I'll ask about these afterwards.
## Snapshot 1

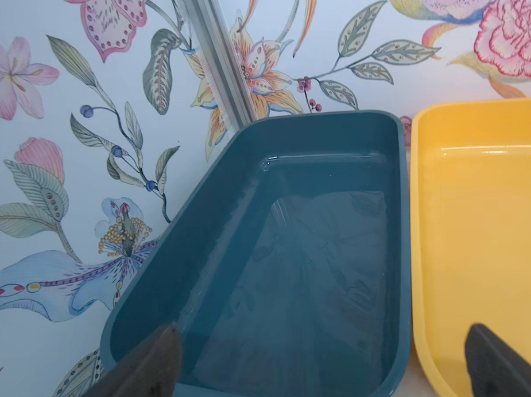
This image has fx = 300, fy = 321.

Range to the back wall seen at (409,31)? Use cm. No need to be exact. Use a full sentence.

The scene depth at the back wall seen at (409,31) is 35 centimeters.

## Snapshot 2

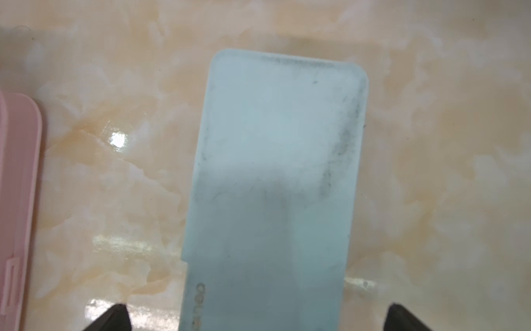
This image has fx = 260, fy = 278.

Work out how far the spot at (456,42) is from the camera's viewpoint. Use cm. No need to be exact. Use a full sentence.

The spot at (456,42) has a depth from the camera of 16 centimeters.

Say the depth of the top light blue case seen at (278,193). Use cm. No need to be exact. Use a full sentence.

The camera sees the top light blue case seen at (278,193) at a depth of 10 centimeters.

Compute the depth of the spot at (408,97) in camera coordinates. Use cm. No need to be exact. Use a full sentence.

Along the camera's viewing axis, the spot at (408,97) is 16 centimeters out.

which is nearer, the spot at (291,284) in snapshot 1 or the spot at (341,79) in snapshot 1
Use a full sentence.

In the depth comparison of the spot at (291,284) in snapshot 1 and the spot at (341,79) in snapshot 1, the closer one is the spot at (291,284) in snapshot 1.

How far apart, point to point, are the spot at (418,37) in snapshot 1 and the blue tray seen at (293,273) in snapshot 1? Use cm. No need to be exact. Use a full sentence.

The actual distance between the spot at (418,37) in snapshot 1 and the blue tray seen at (293,273) in snapshot 1 is close to 33 centimeters.

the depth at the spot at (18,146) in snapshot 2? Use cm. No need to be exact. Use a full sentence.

The z-distance from the camera to the spot at (18,146) in snapshot 2 is 14 centimeters.

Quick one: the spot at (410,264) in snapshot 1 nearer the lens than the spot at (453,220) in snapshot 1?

yes

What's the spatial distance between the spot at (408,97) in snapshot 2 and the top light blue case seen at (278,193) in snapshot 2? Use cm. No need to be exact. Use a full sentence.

As the crow flies, the spot at (408,97) in snapshot 2 to the top light blue case seen at (278,193) in snapshot 2 is 11 centimeters.

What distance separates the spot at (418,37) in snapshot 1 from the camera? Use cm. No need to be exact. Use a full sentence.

In camera coordinates, the spot at (418,37) in snapshot 1 has a depth of 35 centimeters.

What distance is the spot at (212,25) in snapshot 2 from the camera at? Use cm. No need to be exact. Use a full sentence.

From the look of it, the spot at (212,25) in snapshot 2 is 16 centimeters from the camera.

